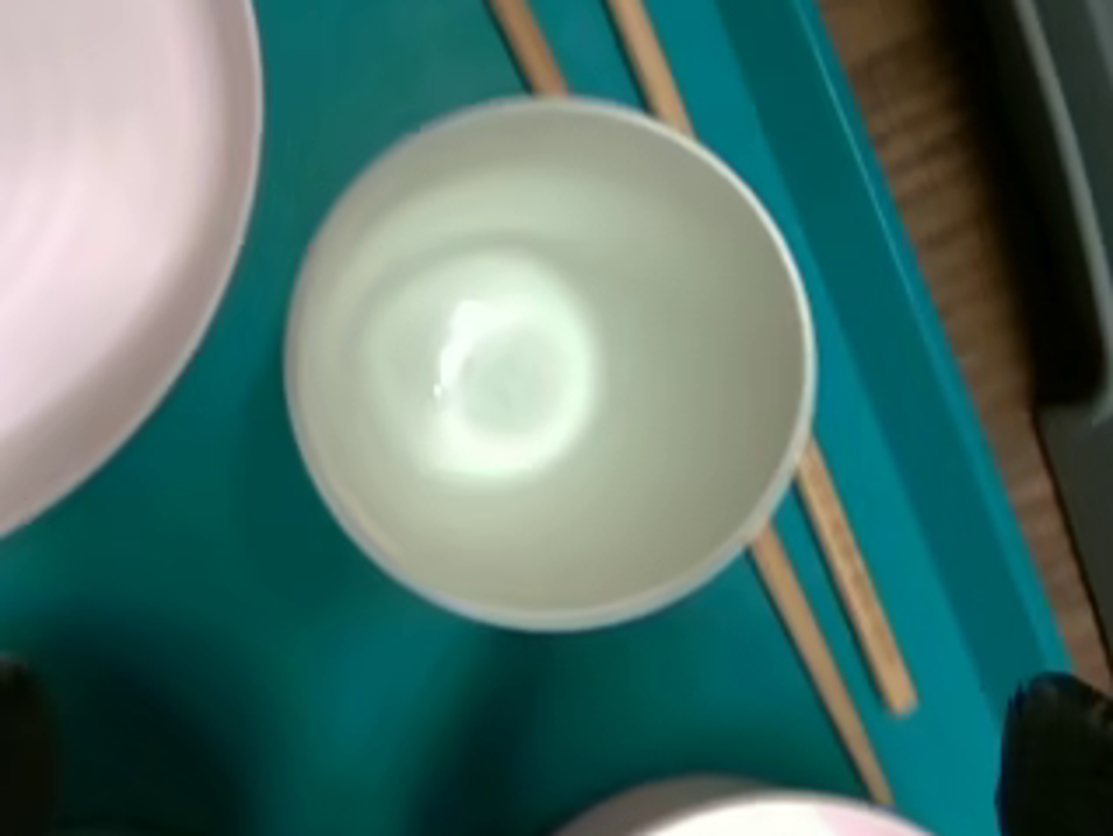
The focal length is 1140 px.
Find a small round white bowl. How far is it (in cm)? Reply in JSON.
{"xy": [551, 372], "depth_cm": 19.6}
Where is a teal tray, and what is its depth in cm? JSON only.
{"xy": [358, 739], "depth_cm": 24.2}
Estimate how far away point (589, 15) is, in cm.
25.7
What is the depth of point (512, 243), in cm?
18.6
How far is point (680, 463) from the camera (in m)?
0.180
